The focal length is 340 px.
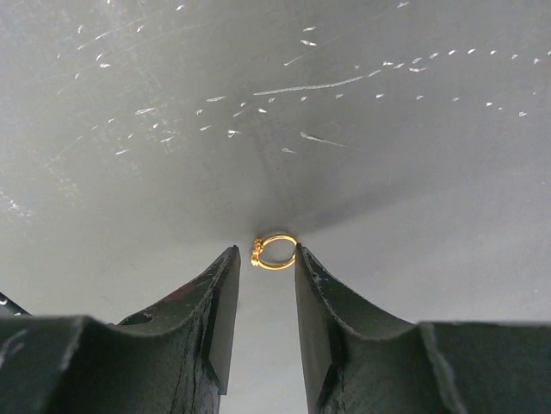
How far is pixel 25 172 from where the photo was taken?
0.429 ft

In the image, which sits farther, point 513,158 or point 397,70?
point 513,158

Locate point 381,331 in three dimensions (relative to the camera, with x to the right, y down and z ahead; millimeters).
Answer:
(21, 24, 66)

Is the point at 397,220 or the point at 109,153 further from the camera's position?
the point at 397,220

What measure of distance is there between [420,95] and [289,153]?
0.054m

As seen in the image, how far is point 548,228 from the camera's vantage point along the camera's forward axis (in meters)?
0.175

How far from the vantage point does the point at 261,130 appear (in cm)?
13.0

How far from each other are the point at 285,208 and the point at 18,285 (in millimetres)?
137

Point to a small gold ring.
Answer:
(256, 253)

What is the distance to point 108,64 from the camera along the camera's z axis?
4.39 inches

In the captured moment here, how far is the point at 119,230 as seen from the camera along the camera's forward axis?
151 millimetres

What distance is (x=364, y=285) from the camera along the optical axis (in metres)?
0.187

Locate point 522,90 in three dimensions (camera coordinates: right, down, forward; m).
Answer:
(0.096, -0.046, 0.130)

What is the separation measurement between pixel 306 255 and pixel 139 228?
0.251ft

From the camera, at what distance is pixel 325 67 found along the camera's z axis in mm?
118

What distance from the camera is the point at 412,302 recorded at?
0.200 meters

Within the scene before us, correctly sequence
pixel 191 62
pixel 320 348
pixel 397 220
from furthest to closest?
1. pixel 397 220
2. pixel 191 62
3. pixel 320 348

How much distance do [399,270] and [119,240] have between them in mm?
143
